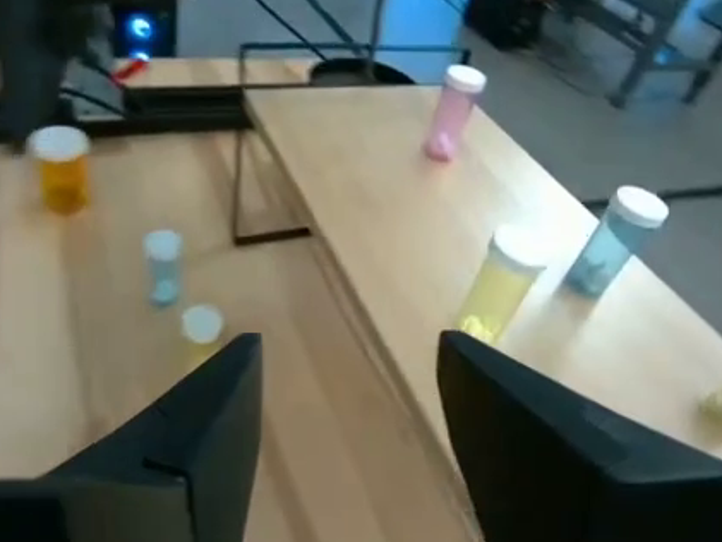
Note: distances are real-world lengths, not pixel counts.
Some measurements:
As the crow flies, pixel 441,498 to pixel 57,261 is 353 mm.
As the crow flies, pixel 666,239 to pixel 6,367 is 2447 mm.
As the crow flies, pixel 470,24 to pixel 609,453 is 4098 mm.
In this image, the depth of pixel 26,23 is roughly 162 mm.
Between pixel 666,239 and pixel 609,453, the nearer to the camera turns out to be pixel 609,453.
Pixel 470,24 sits 3750 mm from the camera.
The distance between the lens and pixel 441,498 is 377 mm.
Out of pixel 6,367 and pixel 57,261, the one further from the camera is pixel 57,261.
